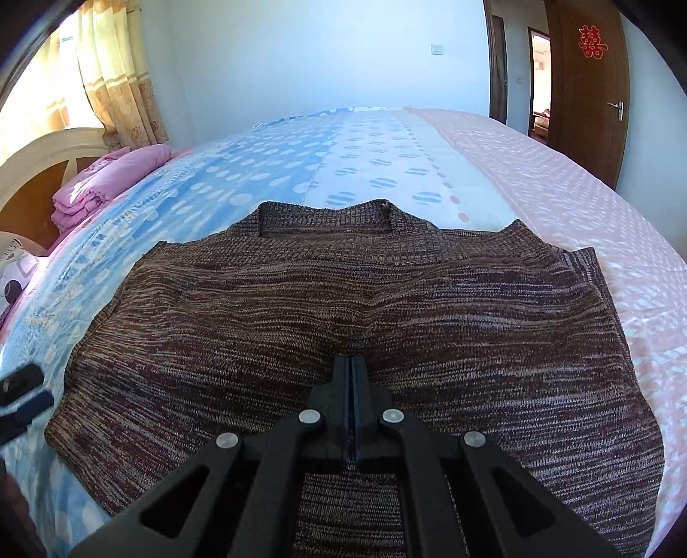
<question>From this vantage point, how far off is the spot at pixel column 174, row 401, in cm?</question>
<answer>10.6 centimetres</answer>
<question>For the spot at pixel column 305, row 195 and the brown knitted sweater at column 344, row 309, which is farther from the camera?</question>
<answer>the spot at pixel column 305, row 195</answer>
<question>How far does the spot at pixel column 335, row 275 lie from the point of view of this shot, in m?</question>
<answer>0.160 metres</answer>
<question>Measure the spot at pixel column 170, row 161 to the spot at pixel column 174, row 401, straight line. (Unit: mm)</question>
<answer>1307 millimetres</answer>
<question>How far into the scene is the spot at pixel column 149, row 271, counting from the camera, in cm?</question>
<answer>18.8 centimetres</answer>
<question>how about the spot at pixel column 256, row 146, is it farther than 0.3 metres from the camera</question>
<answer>yes</answer>
